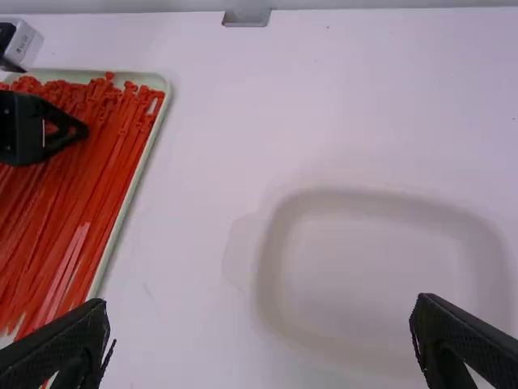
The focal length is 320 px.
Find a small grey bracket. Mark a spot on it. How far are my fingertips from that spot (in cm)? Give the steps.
Where the fingertips would meet: pixel (262, 314), depth ≈ 9.5 cm
Small grey bracket: pixel (246, 17), depth ≈ 43.0 cm
Ahead = object depth - fingertip depth = 43.0 - 9.5 = 33.5 cm
Right of the fingertips ≈ -1.9 cm
Down from the fingertips ≈ -28.1 cm
Distance = sqrt(ahead^2 + right^2 + down^2) = sqrt(33.5^2 + (-1.9)^2 + (-28.1)^2) = 43.8 cm
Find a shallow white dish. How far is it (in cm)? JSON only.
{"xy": [380, 268], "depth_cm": 27.2}
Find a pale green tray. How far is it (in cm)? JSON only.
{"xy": [156, 121], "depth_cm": 36.8}
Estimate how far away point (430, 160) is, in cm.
30.5
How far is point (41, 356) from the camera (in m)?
0.067
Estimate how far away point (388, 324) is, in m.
0.254
